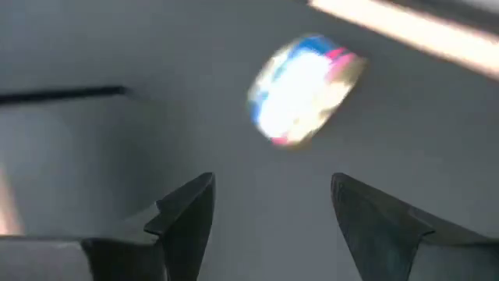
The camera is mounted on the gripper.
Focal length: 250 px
**Question:** What forward advance puts the fingertips level with the can at (x=306, y=89)? [m] A rough figure will do.
**Answer:** approximately 0.07 meters

**Question:** how much to move the arm left or right and up or down so it lines up with the can at (x=306, y=89)
[m] A rough figure will do.
**Answer:** right by 0.03 meters and up by 0.03 meters

